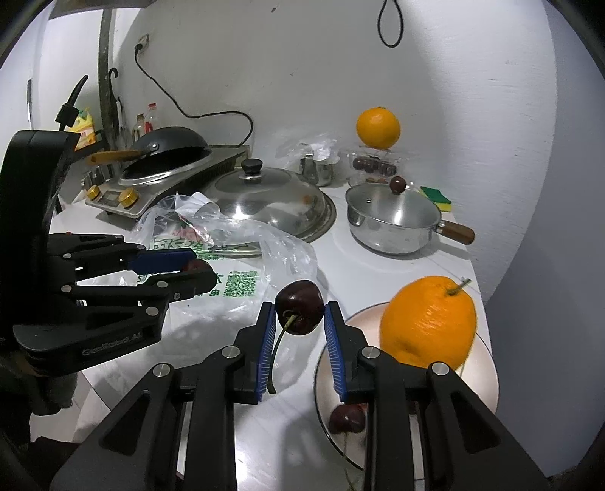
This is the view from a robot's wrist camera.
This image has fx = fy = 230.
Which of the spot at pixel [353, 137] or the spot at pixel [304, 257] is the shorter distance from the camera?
Pretty sure it's the spot at pixel [304, 257].
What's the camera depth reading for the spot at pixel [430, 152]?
Approximately 50.8 cm.
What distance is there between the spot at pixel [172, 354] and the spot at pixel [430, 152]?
Approximately 68.0 cm.
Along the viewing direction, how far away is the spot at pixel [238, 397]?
I'd say 6.4 cm.
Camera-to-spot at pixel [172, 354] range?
About 21.0 cm.
